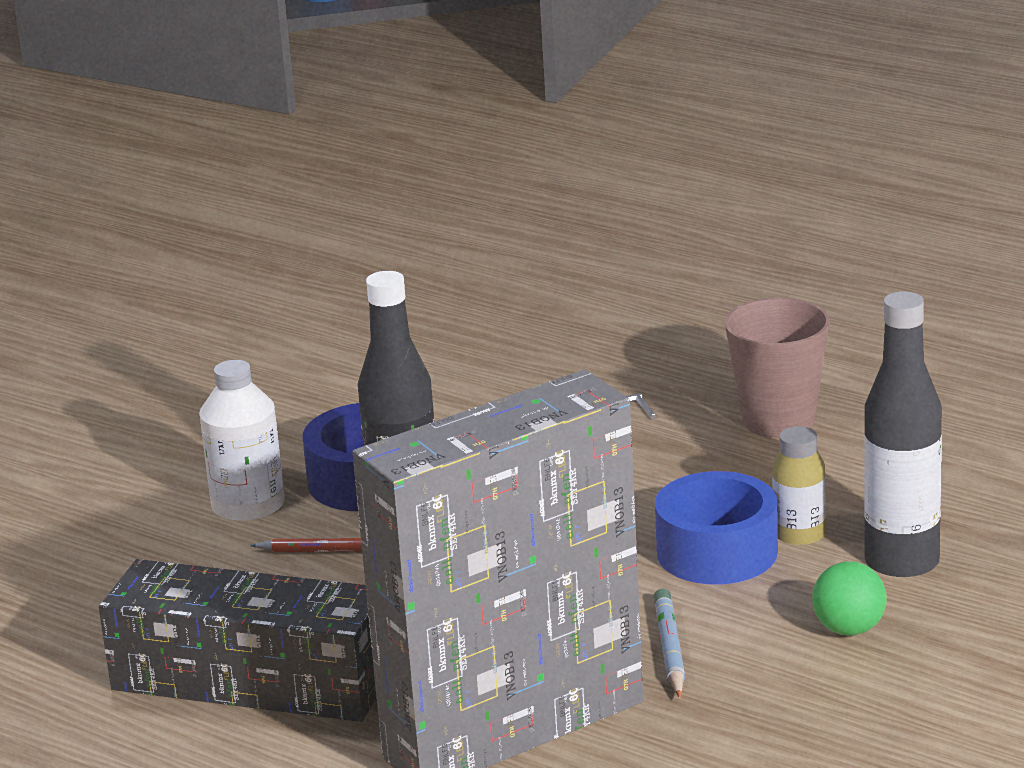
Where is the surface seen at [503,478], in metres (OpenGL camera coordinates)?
(-0.006, -0.065, -1.930)

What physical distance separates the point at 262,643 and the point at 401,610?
0.608 feet

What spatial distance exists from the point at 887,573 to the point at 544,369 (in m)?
0.47

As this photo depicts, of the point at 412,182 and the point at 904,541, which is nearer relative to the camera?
the point at 904,541

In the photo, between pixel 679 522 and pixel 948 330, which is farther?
pixel 948 330

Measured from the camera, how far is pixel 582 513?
1.98m

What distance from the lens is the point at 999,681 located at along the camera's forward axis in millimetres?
2083

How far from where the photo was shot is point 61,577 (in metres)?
2.30

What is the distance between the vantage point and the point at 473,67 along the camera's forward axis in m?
3.26

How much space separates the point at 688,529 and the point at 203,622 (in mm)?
397

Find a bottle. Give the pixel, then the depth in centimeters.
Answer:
(902, 449), 216.5 centimeters

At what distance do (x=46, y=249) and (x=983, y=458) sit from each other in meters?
1.03

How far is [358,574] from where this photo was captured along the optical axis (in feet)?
7.45

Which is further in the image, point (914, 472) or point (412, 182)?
point (412, 182)

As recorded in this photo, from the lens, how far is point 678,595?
2215 millimetres

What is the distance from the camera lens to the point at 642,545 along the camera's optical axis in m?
2.29

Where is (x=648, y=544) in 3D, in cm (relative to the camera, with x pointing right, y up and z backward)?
(11.2, -13.2, -228.7)

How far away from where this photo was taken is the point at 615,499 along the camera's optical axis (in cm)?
199.4
